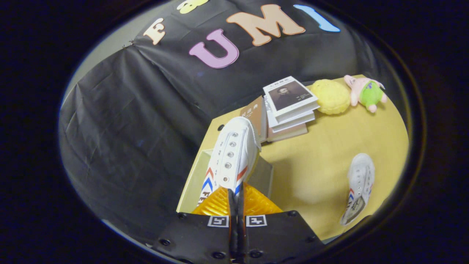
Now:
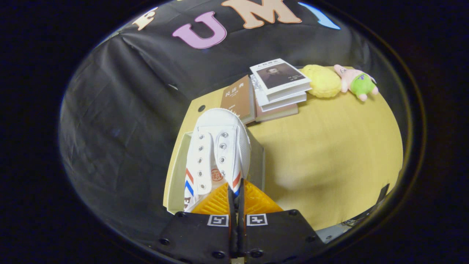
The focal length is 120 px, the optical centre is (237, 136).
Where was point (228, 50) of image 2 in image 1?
[242, 69]
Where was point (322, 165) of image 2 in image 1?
[329, 181]
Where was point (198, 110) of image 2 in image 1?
[218, 130]
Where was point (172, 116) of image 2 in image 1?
[193, 133]
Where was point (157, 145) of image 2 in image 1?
[176, 158]
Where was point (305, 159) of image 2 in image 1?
[312, 175]
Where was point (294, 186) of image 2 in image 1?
[301, 201]
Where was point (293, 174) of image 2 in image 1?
[300, 190]
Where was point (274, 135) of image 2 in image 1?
[285, 153]
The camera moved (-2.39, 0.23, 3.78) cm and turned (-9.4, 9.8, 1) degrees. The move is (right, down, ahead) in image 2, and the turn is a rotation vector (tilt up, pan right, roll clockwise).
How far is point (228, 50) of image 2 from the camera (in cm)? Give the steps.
Match in image 1: (242, 69)
Lens distortion: too large to triangulate
Depth ~ 53.4 cm
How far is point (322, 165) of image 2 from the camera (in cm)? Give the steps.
Match in image 1: (329, 181)
Lens distortion: too large to triangulate
Depth ~ 26.4 cm
